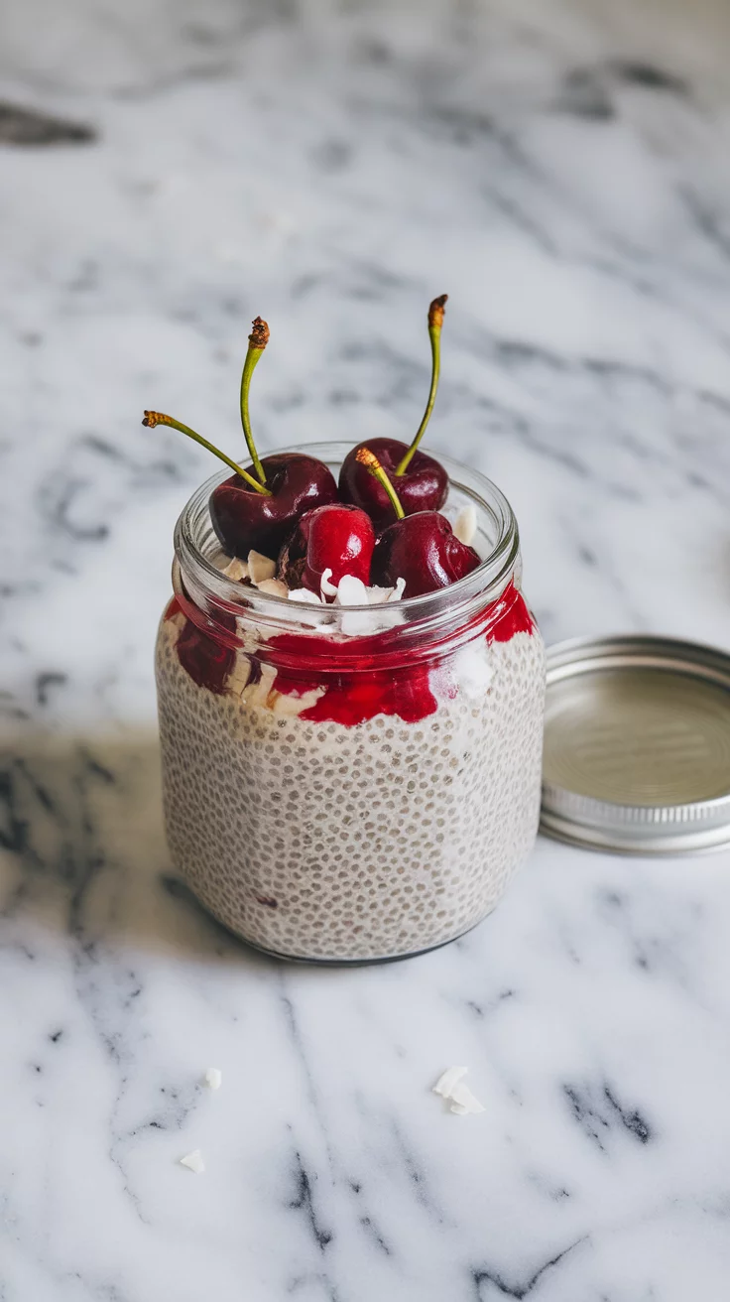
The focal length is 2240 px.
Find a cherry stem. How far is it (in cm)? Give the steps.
Pixel: (433, 375)
Endpoints: (404, 474), (444, 295)
Size in pixels = √((444 - 404)² + (474 - 295)²) = 183 px
Actual size ≈ 4.2 cm
Distance = focal length · actual size / size in pixels = 2240 · 4.2 / 183 = 51.4 cm
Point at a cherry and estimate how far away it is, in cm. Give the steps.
Pixel: (262, 480)
Endpoints: (257, 317), (275, 554)
Size in pixels = √((275 - 257)² + (554 - 317)²) = 238 px
Actual size ≈ 5.3 cm
Distance = focal length · actual size / size in pixels = 2240 · 5.3 / 238 = 49.9 cm
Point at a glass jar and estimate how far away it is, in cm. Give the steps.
Pixel: (351, 747)
Endpoints: (308, 959), (441, 458)
Size in pixels = √((441 - 308)² + (959 - 458)²) = 518 px
Actual size ≈ 11.3 cm
Distance = focal length · actual size / size in pixels = 2240 · 11.3 / 518 = 48.9 cm
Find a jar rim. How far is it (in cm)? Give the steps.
Pixel: (401, 609)
Endpoints: (178, 560), (518, 552)
Size in pixels = √((518 - 178)² + (560 - 552)²) = 340 px
Actual size ≈ 7.4 cm
Distance = focal length · actual size / size in pixels = 2240 · 7.4 / 340 = 48.8 cm
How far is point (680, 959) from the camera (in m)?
0.520
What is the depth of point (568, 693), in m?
0.605
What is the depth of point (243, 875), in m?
0.502
